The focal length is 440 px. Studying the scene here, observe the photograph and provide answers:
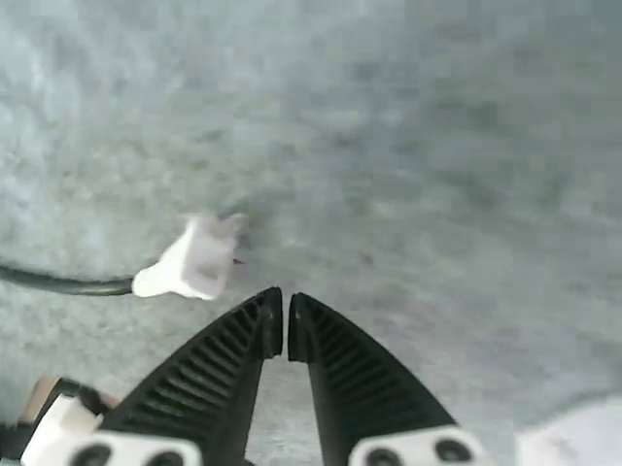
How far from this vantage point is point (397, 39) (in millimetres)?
97

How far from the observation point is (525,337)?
0.469 ft

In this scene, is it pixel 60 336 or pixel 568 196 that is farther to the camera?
pixel 60 336

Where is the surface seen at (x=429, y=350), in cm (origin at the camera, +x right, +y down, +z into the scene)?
(4.2, 4.2, 15.2)

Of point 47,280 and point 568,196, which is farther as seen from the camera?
point 47,280

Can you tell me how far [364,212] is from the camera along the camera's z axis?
0.12 metres

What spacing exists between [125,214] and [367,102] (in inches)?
3.16

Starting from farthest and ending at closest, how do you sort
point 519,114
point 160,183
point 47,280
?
1. point 47,280
2. point 160,183
3. point 519,114

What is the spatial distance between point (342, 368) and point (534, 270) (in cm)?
6.7

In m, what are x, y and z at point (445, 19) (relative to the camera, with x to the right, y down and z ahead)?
(0.029, -0.044, 0.094)

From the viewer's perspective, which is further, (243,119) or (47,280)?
(47,280)

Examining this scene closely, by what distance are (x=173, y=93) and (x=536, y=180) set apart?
3.71 inches

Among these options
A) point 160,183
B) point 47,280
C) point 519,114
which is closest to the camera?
point 519,114

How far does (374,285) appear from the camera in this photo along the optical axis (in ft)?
0.46

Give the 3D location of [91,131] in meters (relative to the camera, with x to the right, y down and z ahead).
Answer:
(-0.059, -0.026, 0.121)

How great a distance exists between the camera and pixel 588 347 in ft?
0.47

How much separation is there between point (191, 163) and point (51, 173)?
4.4 cm

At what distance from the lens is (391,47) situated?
0.10 meters

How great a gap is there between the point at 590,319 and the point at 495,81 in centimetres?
8.4

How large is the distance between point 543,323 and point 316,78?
0.10 m

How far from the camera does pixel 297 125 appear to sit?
4.40 inches

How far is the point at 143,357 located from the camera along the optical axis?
0.597 ft

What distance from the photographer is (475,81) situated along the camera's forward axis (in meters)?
0.10
